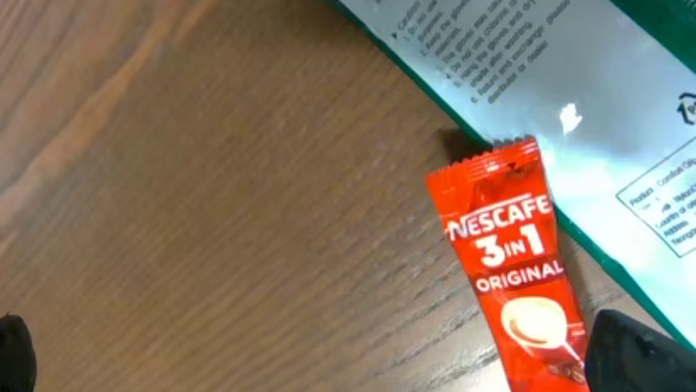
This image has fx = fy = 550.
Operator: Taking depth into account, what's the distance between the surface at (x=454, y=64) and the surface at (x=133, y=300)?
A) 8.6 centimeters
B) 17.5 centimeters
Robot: B)
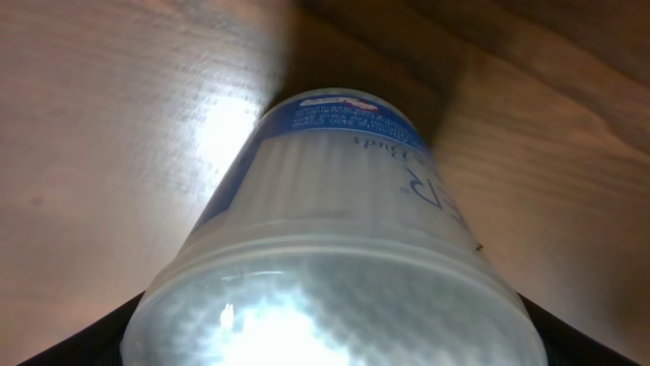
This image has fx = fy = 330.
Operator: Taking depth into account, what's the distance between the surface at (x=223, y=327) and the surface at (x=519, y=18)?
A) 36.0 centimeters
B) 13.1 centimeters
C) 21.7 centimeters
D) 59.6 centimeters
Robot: B)
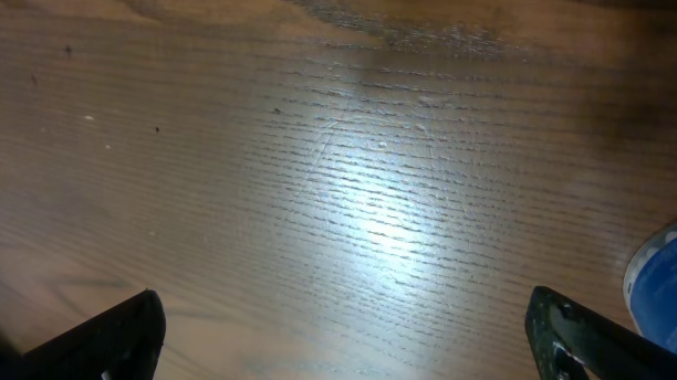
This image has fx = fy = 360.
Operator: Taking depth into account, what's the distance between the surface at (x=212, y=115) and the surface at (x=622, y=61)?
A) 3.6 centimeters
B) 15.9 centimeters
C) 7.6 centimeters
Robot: B)
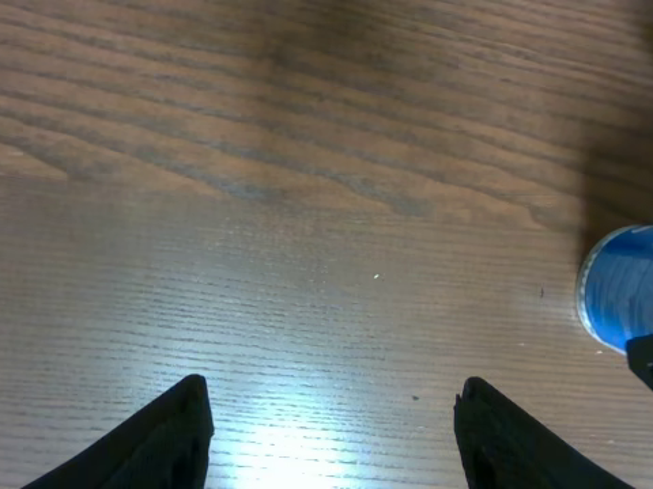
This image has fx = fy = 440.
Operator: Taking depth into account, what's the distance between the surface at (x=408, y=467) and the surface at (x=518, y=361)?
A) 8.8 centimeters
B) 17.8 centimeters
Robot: A)
